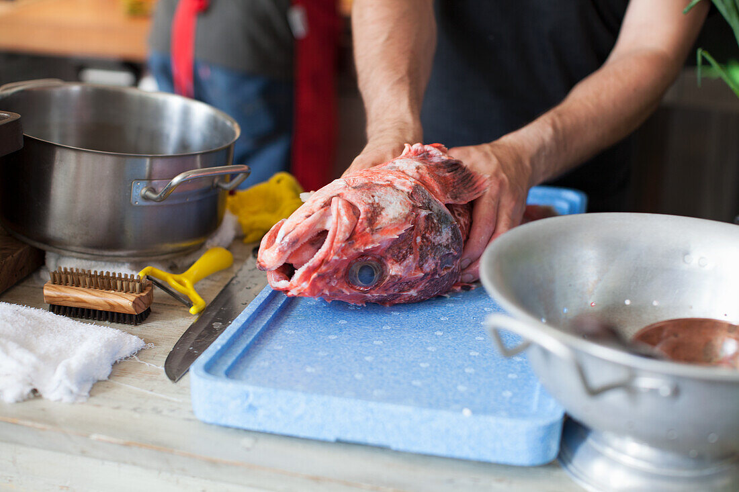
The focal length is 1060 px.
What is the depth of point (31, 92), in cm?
108.1
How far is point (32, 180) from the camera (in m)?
0.97
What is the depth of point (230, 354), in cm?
86.6
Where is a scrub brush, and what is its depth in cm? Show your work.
Position in the image: (98, 295)
Edges: (44, 288), (152, 301)
Span in pixels = sqrt((152 - 44)**2 + (301 - 288)**2) = 109 px
Physical span ~ 9.7 cm
Distance = focal length * physical span / span in pixels = 1060 * 9.7 / 109 = 94.3 cm
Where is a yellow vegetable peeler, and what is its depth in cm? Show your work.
Position in the image: (191, 276)
Edges: (162, 288), (233, 258)
Span in pixels = sqrt((233 - 162)**2 + (288 - 258)**2) = 77 px
Physical span ~ 7.4 cm
Distance = focal length * physical span / span in pixels = 1060 * 7.4 / 77 = 101.9 cm
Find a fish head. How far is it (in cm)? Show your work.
Position in the image: (365, 243)
Edges: (258, 252), (461, 234)
Span in pixels = sqrt((461 - 258)**2 + (252 - 234)**2) = 204 px
Physical span ~ 17.6 cm
Distance = focal length * physical span / span in pixels = 1060 * 17.6 / 204 = 91.5 cm
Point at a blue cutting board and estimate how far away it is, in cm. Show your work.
Position in the image: (383, 376)
Edges: (191, 370), (539, 384)
Span in pixels = sqrt((539 - 191)**2 + (384 - 370)**2) = 348 px
Physical span ~ 27.7 cm
Distance = focal length * physical span / span in pixels = 1060 * 27.7 / 348 = 84.4 cm
